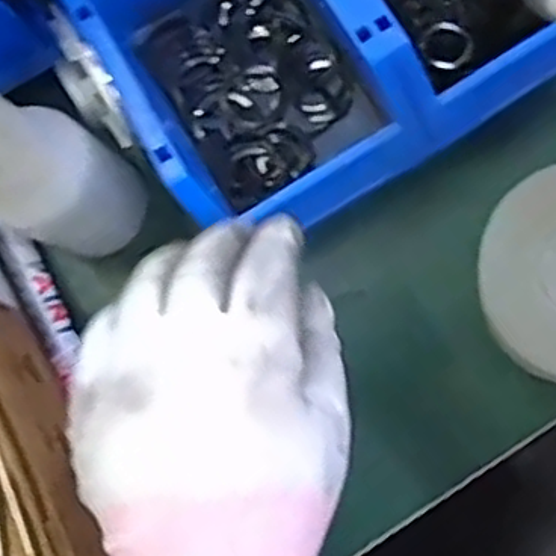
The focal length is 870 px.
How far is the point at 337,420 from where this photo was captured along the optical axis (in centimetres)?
30.1

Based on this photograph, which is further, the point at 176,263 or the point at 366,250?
the point at 366,250

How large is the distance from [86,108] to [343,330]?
0.151 meters

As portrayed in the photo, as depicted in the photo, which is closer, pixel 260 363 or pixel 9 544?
pixel 260 363

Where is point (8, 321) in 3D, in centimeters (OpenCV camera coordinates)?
(-11.5, 1.7, 41.3)

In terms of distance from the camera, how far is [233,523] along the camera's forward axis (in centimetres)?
27.4

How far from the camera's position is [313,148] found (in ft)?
1.407

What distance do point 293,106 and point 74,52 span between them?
10.7cm

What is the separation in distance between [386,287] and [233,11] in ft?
0.539

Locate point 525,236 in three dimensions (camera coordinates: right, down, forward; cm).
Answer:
(9.9, -1.6, 34.3)

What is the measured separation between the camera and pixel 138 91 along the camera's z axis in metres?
0.378

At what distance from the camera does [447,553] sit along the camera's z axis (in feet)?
1.853

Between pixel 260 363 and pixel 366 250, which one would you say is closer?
pixel 260 363

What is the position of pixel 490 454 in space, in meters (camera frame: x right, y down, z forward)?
(0.093, 0.077, 0.385)

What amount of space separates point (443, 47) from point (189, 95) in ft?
0.424

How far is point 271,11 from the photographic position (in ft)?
1.444

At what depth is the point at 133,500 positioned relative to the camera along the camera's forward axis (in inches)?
11.24

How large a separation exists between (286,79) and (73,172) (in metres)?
0.115

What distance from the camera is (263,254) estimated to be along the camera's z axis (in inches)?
12.09

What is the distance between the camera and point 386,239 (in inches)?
16.08

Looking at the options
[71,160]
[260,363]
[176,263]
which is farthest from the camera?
[71,160]

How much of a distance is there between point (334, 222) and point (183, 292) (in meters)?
0.126

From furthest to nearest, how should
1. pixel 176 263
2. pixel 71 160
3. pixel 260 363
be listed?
pixel 71 160, pixel 176 263, pixel 260 363
